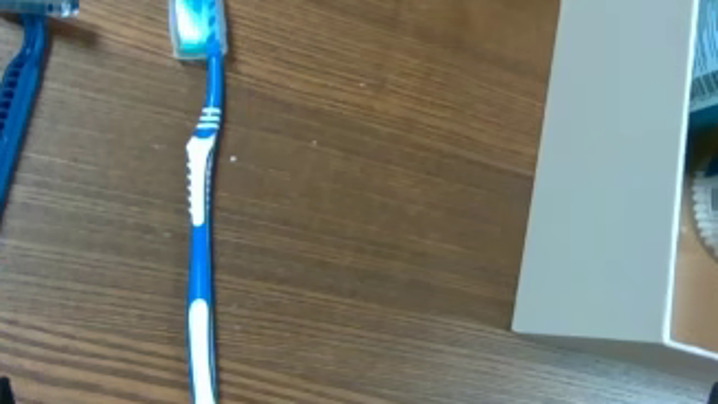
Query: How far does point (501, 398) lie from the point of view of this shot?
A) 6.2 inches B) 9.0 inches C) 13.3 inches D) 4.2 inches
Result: C) 13.3 inches
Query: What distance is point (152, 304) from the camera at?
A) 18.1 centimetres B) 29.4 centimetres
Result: B) 29.4 centimetres
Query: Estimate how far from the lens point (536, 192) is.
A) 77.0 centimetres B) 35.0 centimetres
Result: B) 35.0 centimetres
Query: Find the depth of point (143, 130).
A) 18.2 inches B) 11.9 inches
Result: B) 11.9 inches
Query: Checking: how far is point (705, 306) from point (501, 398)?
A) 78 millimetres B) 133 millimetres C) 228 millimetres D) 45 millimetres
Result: B) 133 millimetres
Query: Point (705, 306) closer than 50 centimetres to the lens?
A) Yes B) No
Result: A) Yes
